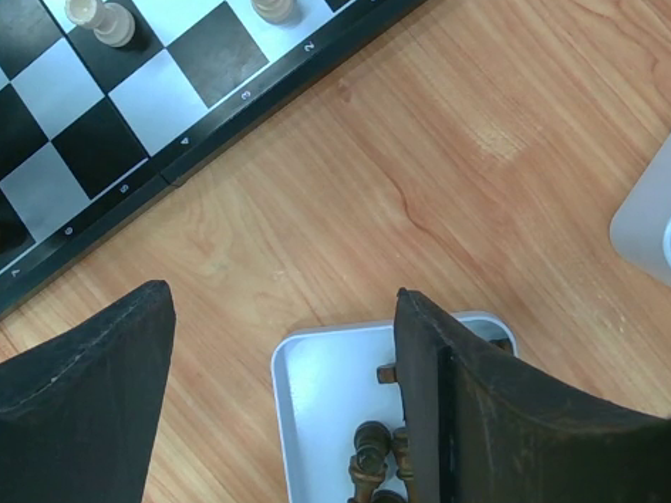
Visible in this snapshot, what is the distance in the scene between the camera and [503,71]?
0.248 metres

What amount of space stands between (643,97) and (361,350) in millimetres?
153

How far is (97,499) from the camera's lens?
0.094 metres

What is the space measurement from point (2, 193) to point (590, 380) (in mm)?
262

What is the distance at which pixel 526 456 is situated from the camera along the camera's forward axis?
0.198 ft

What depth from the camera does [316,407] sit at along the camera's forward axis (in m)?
0.270

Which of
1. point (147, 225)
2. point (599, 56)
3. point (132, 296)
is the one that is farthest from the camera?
point (147, 225)

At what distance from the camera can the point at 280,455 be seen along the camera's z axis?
274 millimetres

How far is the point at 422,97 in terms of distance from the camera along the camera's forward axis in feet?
0.827

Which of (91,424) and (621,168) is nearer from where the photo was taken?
(91,424)

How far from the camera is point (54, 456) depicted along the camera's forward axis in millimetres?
79

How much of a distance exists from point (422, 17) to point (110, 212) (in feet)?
0.506

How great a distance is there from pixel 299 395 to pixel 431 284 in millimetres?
75

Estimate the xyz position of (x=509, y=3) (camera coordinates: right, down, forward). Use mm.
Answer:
(70, -100, 245)

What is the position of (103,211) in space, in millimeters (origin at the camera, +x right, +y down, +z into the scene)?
(-99, -17, 255)

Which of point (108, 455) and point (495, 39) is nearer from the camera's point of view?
point (108, 455)

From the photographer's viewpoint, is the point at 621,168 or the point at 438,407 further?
the point at 621,168

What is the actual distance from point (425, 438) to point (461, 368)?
23 mm

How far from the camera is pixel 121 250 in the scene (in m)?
0.272

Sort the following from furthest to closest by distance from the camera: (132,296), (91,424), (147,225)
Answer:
(147,225) → (132,296) → (91,424)

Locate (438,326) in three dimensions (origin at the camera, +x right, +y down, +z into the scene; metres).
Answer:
(0.018, 0.013, 0.112)

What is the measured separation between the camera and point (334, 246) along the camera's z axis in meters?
0.262

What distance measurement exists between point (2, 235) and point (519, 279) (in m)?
0.223
